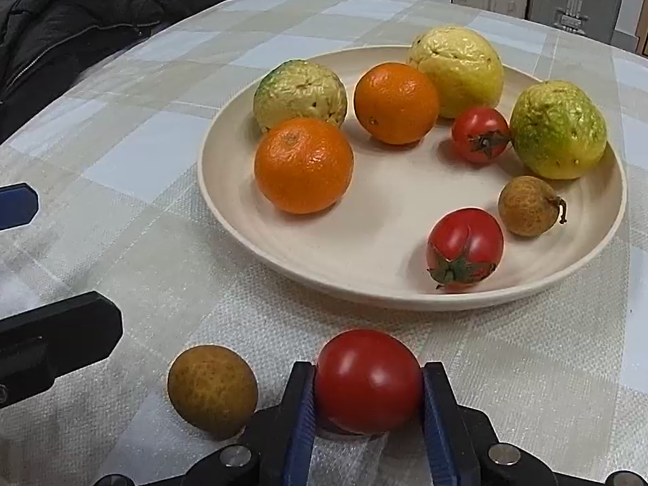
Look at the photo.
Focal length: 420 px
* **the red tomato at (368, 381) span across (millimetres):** 29
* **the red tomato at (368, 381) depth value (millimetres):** 105
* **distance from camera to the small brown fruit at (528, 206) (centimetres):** 15.0
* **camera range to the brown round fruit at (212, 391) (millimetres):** 104
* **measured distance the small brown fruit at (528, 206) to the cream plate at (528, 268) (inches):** 0.9
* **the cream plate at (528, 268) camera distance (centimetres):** 15.2
